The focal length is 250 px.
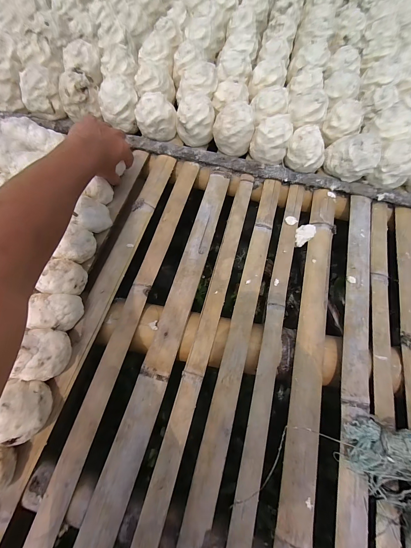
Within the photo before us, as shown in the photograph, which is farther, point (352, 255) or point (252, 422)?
point (352, 255)

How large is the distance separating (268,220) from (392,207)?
0.944 ft

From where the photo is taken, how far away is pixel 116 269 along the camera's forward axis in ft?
1.446

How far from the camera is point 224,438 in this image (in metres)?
0.344

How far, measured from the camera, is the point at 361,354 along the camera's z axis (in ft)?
1.284

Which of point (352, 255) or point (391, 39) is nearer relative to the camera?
point (352, 255)

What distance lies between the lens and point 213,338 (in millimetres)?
404

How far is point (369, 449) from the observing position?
1.056ft

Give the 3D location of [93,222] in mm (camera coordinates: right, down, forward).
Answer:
(-198, -92, 433)

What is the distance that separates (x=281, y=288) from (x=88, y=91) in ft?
1.857

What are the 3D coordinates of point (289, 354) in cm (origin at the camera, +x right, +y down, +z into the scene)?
(14.2, 13.6, 41.2)

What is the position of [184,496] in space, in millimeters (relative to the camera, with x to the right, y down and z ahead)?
(-28, 291, 321)

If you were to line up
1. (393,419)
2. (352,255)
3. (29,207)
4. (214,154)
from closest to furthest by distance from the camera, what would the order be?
1. (29,207)
2. (393,419)
3. (352,255)
4. (214,154)

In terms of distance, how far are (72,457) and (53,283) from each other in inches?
9.54

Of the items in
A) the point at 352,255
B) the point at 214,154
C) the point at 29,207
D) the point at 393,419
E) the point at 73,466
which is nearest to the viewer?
the point at 29,207

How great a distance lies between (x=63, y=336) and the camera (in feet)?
1.180

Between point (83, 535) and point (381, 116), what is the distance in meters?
0.865

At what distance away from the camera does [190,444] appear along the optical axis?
0.343 m

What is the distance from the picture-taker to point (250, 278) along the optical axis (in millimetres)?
443

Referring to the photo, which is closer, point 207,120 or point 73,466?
point 73,466

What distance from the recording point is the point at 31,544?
297 millimetres

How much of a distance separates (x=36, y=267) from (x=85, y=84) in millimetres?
475

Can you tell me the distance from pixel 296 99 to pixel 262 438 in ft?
2.080
